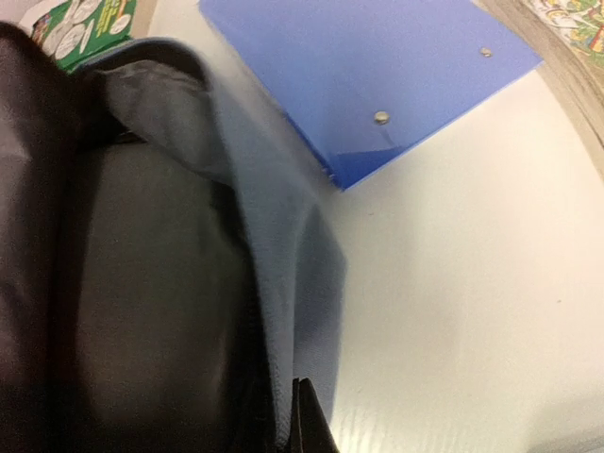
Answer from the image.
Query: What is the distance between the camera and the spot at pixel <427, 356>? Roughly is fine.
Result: 6 in
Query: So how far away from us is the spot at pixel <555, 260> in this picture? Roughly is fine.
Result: 6 in
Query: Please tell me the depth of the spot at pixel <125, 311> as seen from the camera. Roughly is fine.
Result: 6 in
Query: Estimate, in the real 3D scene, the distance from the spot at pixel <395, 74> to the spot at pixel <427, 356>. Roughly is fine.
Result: 6 in
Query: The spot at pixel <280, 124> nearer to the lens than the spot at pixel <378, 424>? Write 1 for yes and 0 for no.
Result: 0
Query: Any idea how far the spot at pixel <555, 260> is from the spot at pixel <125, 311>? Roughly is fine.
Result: 10 in
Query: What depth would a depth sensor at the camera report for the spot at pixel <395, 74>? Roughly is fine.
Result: 7 in
